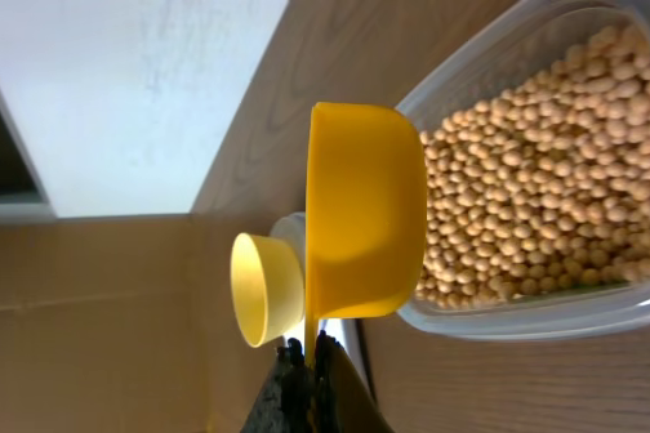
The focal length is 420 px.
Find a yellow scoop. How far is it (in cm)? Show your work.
Position in the image: (368, 172)
Endpoints: (325, 317), (333, 103)
Size in pixels = √((333 - 325)² + (317 - 103)²) = 214 px
True size ≈ 5.4 cm
Distance from the camera = focal length × true size / size in pixels = 420 × 5.4 / 214 = 10.6 cm
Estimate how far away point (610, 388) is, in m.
0.20
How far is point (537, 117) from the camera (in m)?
0.18
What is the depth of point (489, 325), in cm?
17.5
